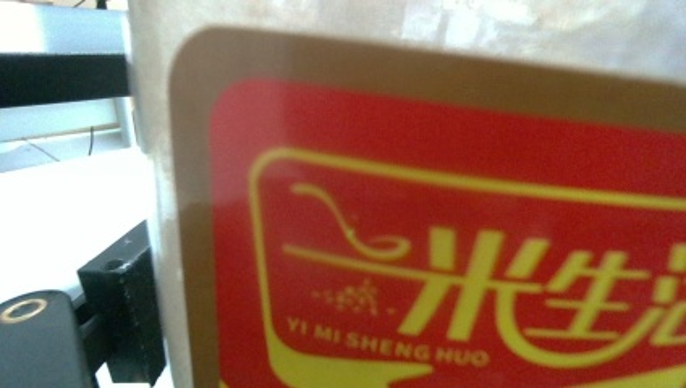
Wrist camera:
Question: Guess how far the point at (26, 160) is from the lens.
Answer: 54.4 inches

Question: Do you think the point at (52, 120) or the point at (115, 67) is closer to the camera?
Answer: the point at (115, 67)

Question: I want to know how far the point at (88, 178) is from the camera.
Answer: 13.1 inches

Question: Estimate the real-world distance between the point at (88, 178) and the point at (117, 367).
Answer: 13.3 inches

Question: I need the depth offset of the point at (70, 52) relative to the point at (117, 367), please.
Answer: 1.3 inches

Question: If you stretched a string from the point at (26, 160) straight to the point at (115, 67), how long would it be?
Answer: 68.8 inches

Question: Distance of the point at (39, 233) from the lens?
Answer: 10.0 inches

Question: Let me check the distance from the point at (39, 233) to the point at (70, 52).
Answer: 8.8 inches

